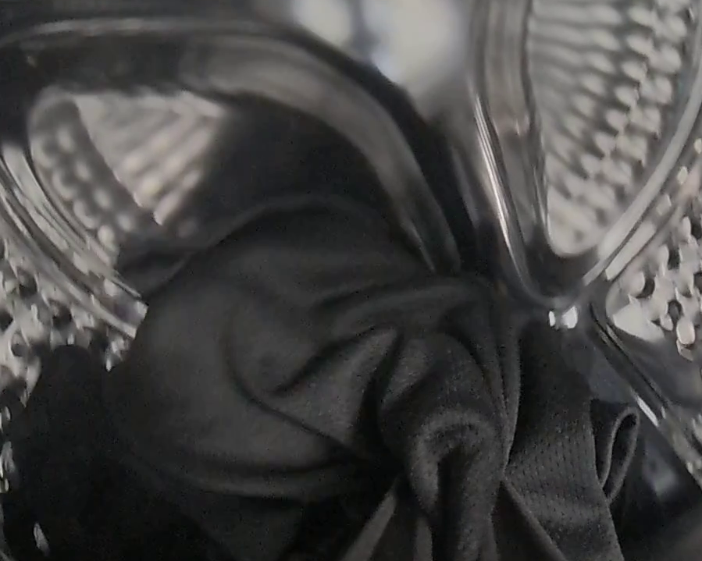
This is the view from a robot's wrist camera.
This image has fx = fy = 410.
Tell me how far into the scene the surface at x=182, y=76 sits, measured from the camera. Somewhere near 19.6 cm.
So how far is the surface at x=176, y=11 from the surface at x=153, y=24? About 1.5 cm, straight-line.
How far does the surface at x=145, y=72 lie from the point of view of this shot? I'd say 19.6 cm.
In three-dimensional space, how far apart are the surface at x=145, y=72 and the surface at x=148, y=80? 0.4 cm
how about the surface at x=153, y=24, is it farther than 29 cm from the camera No.
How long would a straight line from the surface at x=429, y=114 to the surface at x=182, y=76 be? That's roughly 13.1 cm.
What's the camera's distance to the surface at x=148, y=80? About 19.8 cm from the camera.
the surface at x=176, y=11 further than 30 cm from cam No.
